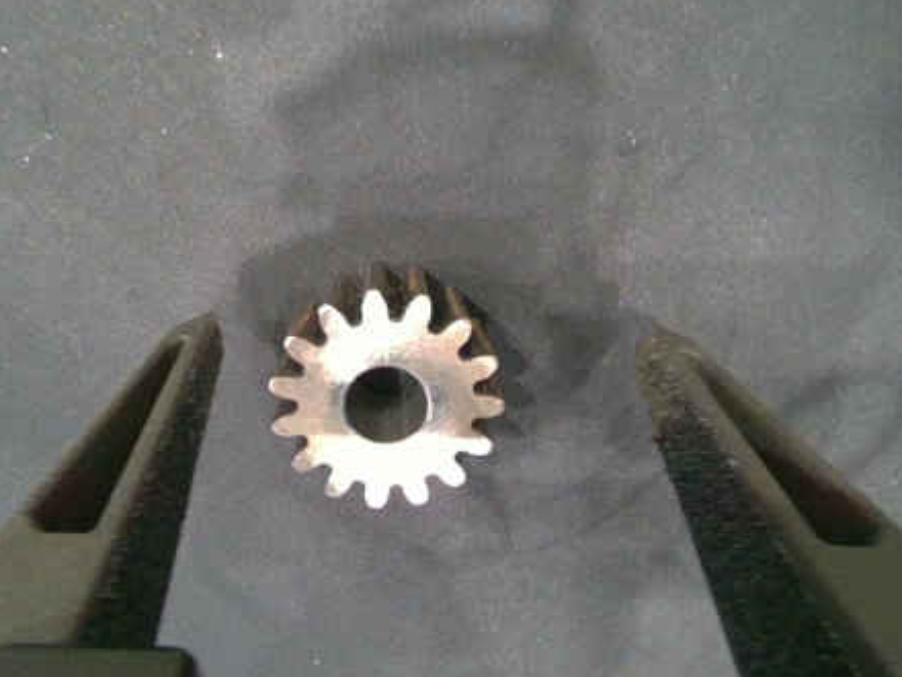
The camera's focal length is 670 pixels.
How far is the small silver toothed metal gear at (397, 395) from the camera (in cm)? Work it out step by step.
True size ≈ 3.9 cm
Endpoints: (298, 322), (475, 454)
Apparent size = √((475 - 298)² + (454 - 322)²) = 221 px
Distance = focal length × true size / apparent size = 670 × 3.9 / 221 = 11.8 cm
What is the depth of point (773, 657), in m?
0.077
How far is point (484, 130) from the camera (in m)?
0.123
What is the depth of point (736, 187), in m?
0.126
